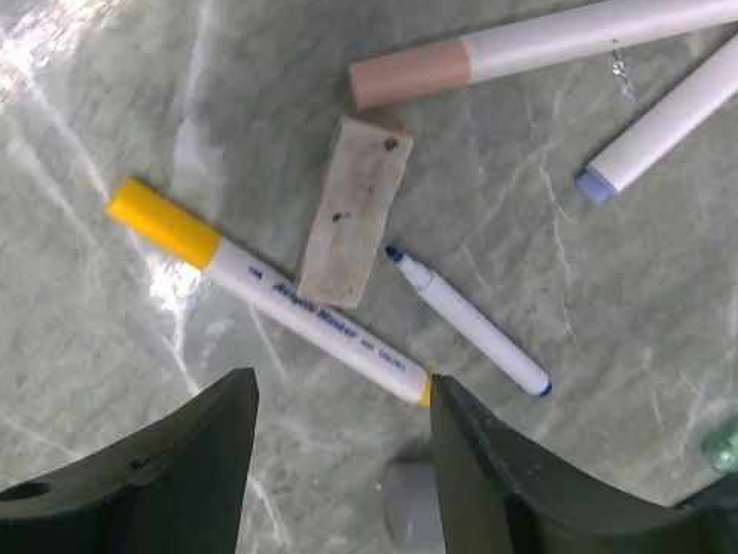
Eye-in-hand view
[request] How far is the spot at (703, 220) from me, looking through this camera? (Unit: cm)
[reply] 20.8
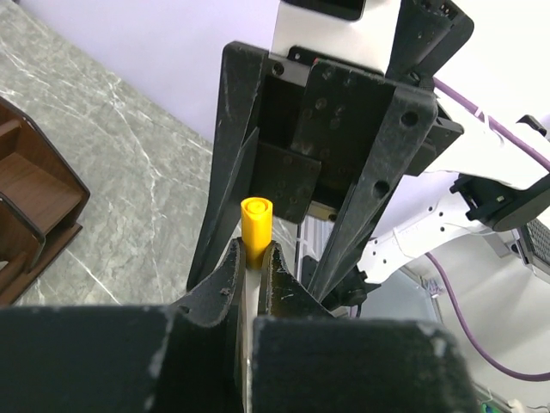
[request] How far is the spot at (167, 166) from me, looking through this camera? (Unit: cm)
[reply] 62.3
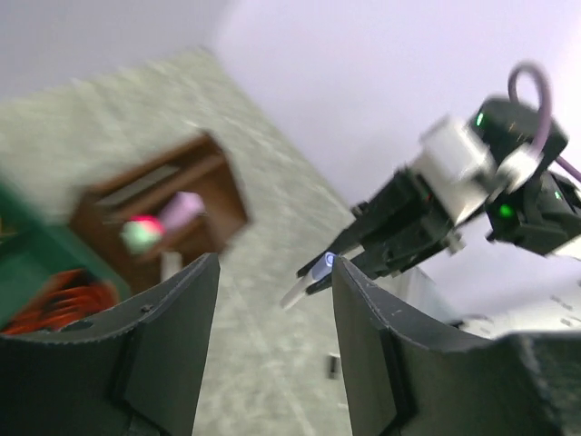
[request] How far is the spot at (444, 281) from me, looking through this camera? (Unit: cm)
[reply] 91.6
